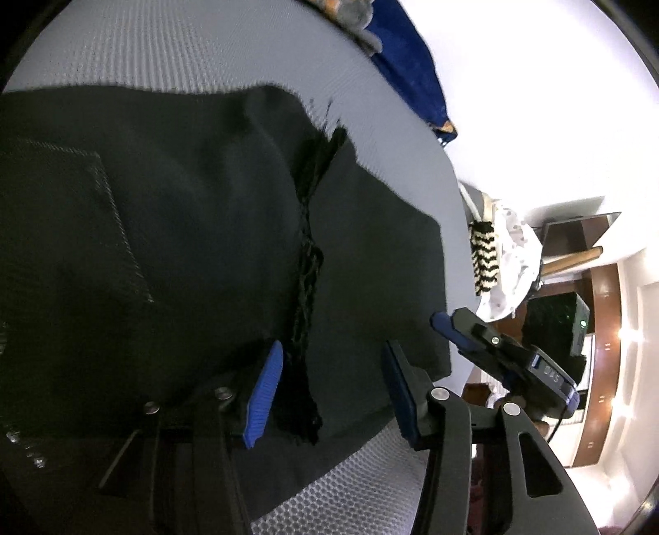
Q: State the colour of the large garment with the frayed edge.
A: The large garment with the frayed edge is black.
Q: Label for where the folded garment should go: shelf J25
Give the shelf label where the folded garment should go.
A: Shelf J25
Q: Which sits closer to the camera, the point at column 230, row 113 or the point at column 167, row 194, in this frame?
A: the point at column 167, row 194
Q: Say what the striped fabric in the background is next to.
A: The striped fabric is next to a white cloth with a small print.
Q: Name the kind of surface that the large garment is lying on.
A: A grey textured padded surface
